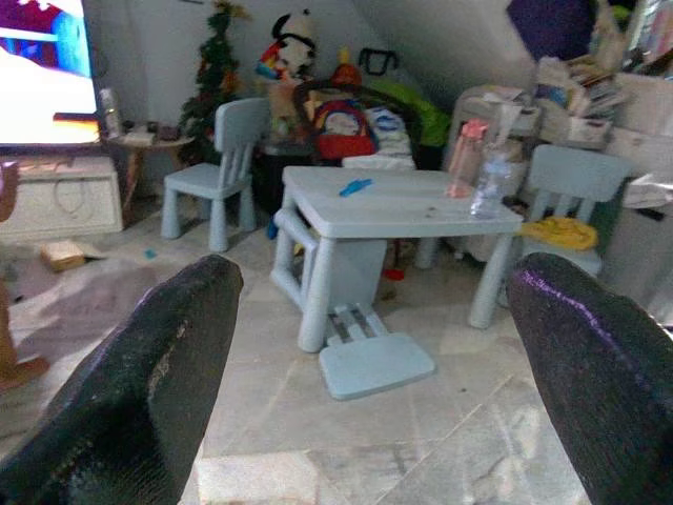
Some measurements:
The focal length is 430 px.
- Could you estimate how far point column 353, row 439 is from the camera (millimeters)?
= 1101
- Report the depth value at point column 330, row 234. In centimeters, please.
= 118.3
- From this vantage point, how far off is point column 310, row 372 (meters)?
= 1.277
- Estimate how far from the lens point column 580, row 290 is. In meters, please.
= 0.077
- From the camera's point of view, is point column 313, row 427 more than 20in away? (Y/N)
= Y
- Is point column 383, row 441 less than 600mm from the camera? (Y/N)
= N
